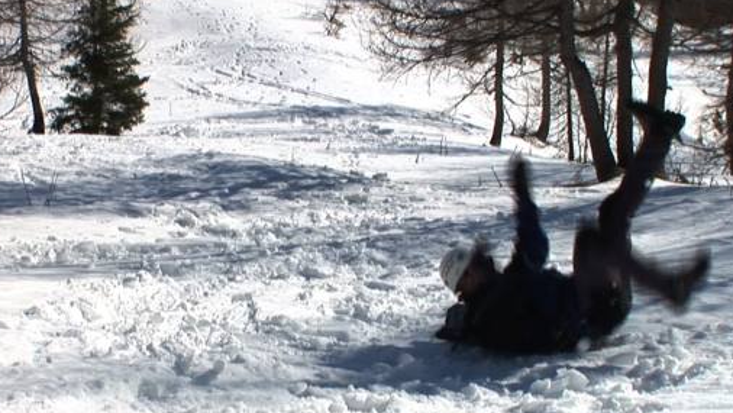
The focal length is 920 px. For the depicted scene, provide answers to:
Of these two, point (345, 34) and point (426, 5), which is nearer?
point (426, 5)

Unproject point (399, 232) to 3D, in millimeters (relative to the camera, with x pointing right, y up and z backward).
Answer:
(316, -254, -8998)

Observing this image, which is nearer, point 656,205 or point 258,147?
point 656,205

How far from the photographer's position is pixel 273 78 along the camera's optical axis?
32.7m

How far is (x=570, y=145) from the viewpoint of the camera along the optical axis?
23.9 metres

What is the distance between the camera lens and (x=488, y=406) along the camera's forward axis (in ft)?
14.2

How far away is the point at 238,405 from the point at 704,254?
8.31 feet

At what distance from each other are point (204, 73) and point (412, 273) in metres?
26.9

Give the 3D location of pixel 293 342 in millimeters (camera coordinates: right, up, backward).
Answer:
(-430, -800, -5396)

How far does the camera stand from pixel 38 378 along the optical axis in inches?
176

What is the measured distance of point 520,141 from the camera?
27.2 meters

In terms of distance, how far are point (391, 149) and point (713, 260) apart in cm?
1013

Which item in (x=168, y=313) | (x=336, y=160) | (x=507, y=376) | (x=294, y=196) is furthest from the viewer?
(x=336, y=160)

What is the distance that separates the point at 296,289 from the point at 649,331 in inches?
101

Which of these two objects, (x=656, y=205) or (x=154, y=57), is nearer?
(x=656, y=205)

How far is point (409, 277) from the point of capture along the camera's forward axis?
7.24 meters

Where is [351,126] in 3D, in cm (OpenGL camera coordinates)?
(-37, 192, -2230)

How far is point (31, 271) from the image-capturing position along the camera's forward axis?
6.86 meters

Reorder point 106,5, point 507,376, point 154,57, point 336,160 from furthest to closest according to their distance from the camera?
1. point 154,57
2. point 106,5
3. point 336,160
4. point 507,376

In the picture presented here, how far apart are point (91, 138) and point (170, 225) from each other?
7.44 metres

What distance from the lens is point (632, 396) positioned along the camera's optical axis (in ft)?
14.0

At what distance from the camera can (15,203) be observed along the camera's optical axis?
980 cm

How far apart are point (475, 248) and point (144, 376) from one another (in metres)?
1.95
